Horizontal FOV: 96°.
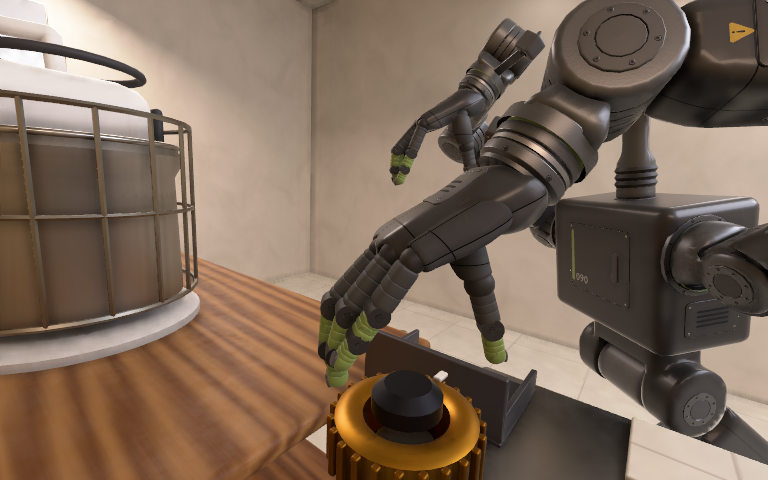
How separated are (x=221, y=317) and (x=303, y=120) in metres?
3.597

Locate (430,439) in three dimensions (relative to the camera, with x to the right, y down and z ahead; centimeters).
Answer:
(3.6, 15.6, 27.1)

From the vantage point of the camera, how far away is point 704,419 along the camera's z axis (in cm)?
61.2

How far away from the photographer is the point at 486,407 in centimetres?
38.5

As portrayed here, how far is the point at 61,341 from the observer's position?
530mm

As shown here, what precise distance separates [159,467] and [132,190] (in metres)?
0.434

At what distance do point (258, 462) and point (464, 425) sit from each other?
0.253 meters

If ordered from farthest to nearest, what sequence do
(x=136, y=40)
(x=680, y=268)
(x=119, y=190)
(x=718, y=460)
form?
(x=136, y=40)
(x=119, y=190)
(x=680, y=268)
(x=718, y=460)

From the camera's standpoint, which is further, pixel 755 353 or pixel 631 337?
pixel 755 353

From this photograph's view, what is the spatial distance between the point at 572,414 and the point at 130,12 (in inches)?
140.65

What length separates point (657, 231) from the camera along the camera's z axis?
530mm

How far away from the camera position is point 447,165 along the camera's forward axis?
301.6 centimetres

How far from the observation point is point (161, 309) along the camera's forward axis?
26.39 inches

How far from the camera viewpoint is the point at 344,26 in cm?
357.0

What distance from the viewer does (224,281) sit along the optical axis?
3.148ft

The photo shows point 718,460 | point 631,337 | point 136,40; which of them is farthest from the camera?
point 136,40

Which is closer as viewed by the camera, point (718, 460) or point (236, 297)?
point (718, 460)

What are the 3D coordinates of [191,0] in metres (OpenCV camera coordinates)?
(-1.602, -1.993, 2.884)

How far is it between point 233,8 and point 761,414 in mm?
4749

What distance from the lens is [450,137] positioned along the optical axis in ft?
2.584

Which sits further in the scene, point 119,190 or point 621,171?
point 621,171

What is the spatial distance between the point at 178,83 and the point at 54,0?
0.808m

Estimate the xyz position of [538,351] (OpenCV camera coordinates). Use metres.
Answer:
(1.104, 0.797, 2.476)
